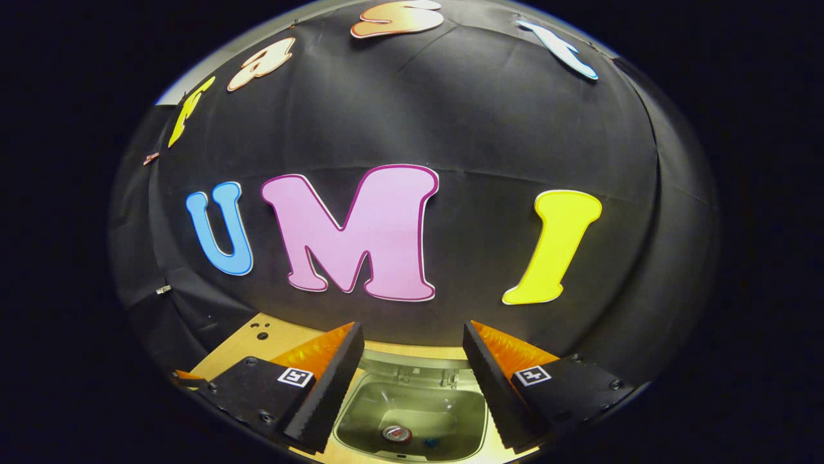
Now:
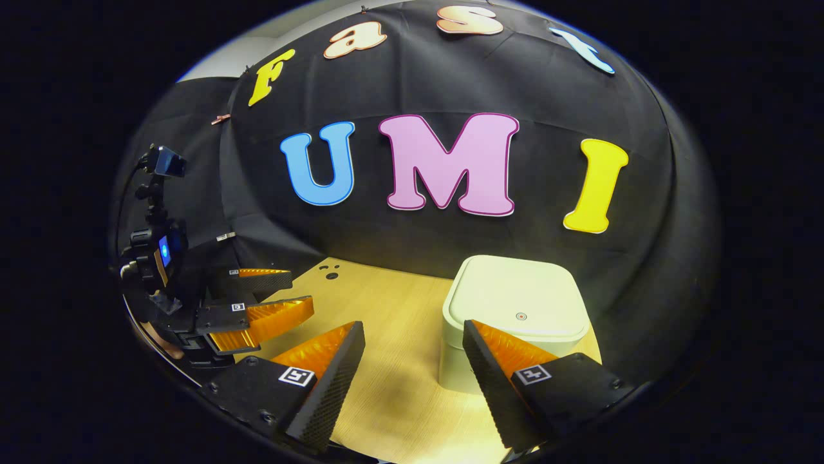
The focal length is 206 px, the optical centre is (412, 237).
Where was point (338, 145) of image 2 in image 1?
[230, 211]
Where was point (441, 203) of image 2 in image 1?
[346, 288]
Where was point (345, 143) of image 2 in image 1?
[235, 209]
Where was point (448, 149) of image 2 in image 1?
[340, 224]
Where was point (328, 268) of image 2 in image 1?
[259, 326]
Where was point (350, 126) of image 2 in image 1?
[237, 188]
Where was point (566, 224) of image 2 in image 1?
[507, 300]
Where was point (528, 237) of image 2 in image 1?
[457, 317]
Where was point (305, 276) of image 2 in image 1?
[238, 334]
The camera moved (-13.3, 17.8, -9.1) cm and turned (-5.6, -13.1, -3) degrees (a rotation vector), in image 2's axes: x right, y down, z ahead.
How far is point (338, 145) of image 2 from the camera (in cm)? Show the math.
In image 1: (230, 211)
Lens distortion: too large to triangulate
Estimated depth ≈ 52.3 cm
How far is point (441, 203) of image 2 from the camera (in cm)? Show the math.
In image 1: (346, 288)
Lens distortion: too large to triangulate
Estimated depth ≈ 54.8 cm
